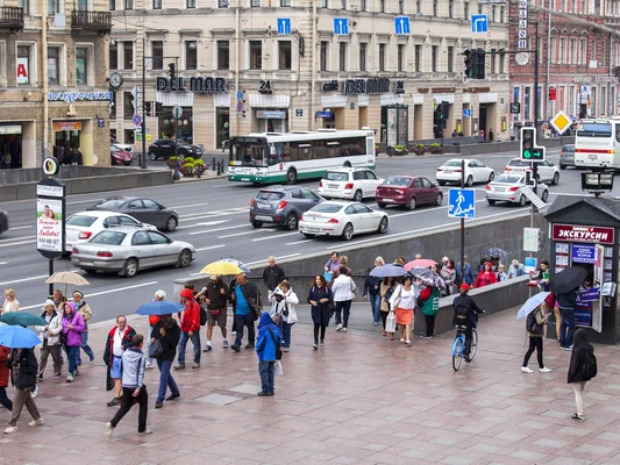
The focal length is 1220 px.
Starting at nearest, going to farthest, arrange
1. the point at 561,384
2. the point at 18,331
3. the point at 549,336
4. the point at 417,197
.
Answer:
the point at 18,331
the point at 561,384
the point at 549,336
the point at 417,197

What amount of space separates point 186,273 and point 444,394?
15077 millimetres

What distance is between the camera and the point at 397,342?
23.5 m

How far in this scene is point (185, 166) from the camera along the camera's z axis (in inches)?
2457

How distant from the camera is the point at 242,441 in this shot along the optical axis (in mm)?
16495

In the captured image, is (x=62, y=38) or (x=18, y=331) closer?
(x=18, y=331)

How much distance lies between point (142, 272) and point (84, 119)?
33.1m

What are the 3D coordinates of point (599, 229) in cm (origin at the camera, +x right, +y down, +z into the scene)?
(551, -6, 2328)

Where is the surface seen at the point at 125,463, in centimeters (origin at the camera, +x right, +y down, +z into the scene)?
(-234, 292, 1546)

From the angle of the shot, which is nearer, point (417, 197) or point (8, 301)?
point (8, 301)

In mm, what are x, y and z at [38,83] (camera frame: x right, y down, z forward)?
(-13668, -7538, 61523)

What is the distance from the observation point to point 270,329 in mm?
18966

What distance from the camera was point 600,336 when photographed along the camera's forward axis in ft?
77.0

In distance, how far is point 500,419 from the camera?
58.4 ft

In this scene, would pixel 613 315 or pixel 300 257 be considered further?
pixel 300 257

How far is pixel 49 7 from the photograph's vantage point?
203ft

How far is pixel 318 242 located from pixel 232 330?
16.7 m

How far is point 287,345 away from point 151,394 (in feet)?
13.1

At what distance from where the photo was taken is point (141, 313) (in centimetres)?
1842

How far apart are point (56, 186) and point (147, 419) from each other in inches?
276

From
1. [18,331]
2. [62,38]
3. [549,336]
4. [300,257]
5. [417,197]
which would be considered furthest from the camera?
[62,38]

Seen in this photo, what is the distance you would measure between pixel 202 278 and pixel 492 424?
10245mm

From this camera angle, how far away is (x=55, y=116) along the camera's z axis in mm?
63275
